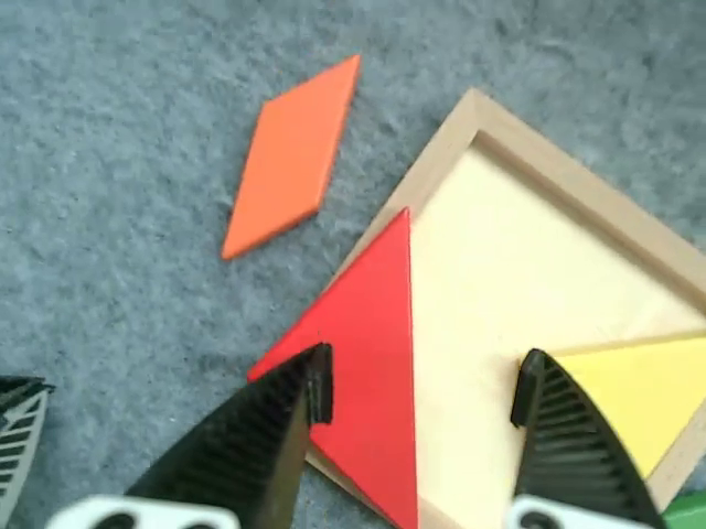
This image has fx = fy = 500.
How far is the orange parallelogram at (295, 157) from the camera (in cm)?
15.3
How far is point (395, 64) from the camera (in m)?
0.162
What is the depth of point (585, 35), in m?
0.161
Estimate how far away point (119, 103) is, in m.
0.164
